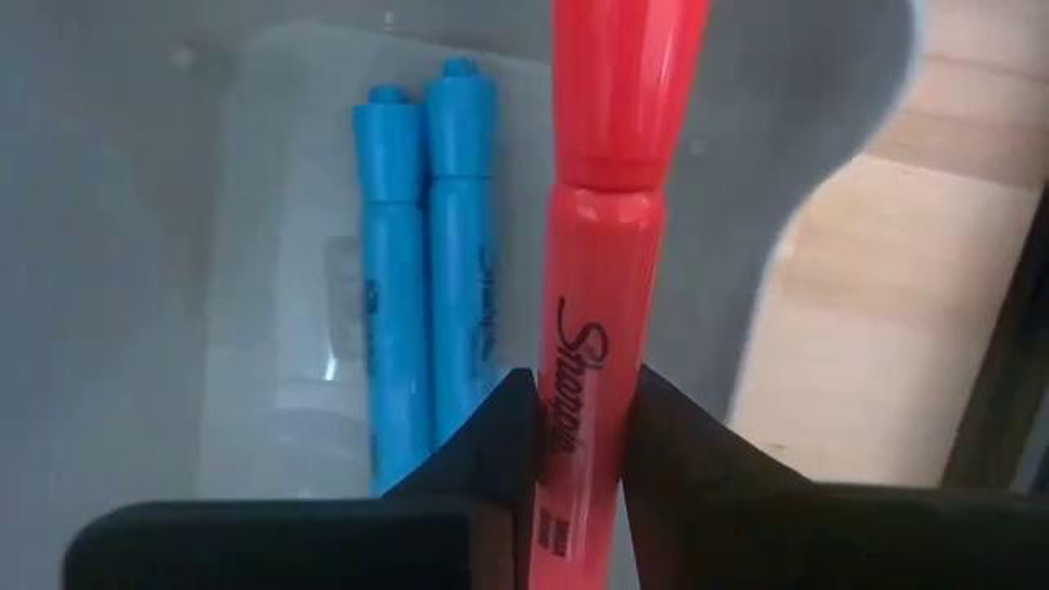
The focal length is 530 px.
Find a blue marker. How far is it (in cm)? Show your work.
Pixel: (387, 120)
Edge pixels: (366, 290), (425, 287)
Size in the image = √((425 − 366)² + (290 − 287)²) = 59 px
Physical size ≈ 1.4 cm
Depth = focal length × physical size ÷ size in the image = 530 × 1.4 ÷ 59 = 12.6 cm
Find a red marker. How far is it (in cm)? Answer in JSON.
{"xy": [625, 40], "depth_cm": 6.2}
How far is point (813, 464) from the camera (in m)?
0.171
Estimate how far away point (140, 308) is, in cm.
15.1
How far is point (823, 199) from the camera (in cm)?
15.6
